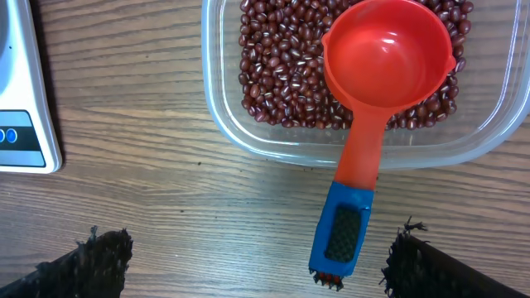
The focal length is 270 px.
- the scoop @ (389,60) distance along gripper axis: 93 mm
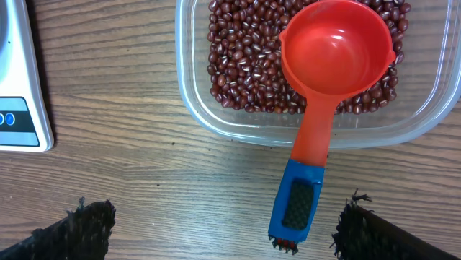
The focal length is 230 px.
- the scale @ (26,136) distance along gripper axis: 151 mm
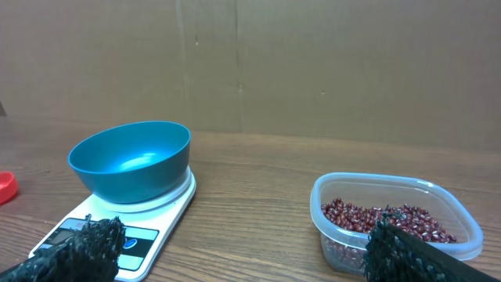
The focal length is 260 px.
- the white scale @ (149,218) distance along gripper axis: 194 mm
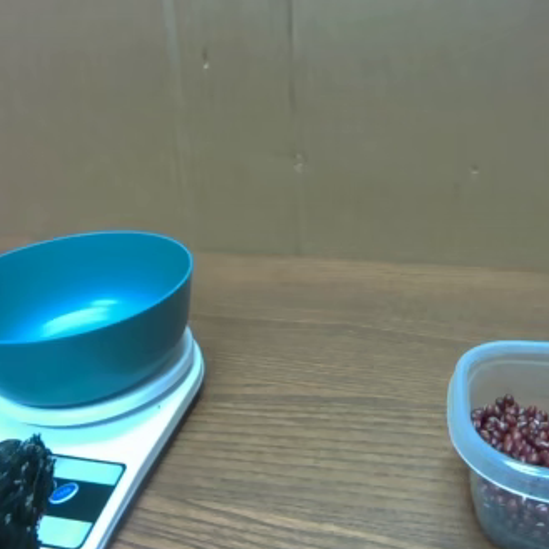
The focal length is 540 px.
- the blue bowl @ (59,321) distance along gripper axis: 305 mm
